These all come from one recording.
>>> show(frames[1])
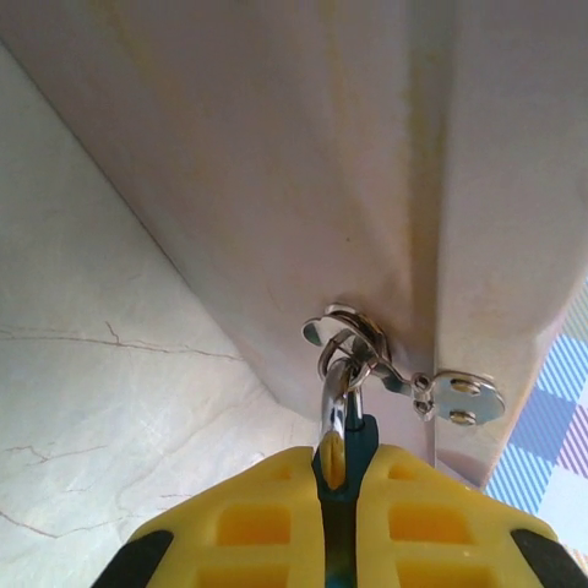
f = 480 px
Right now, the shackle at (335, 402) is 0.015 m from the gripper tips.
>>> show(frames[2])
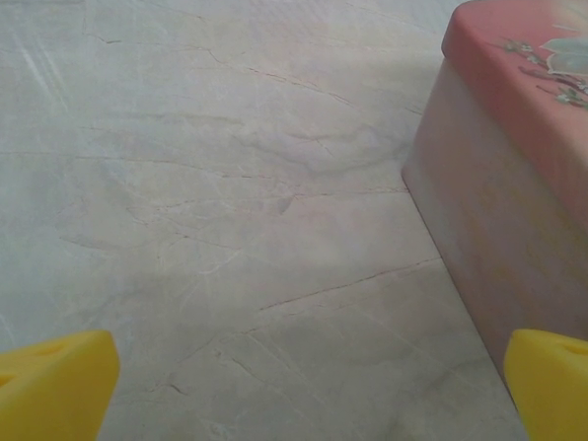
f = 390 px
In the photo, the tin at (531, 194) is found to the right of the gripper.
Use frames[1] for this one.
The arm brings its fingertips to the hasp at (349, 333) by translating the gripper 0.002 m right, 0.024 m up and 0.014 m forward.
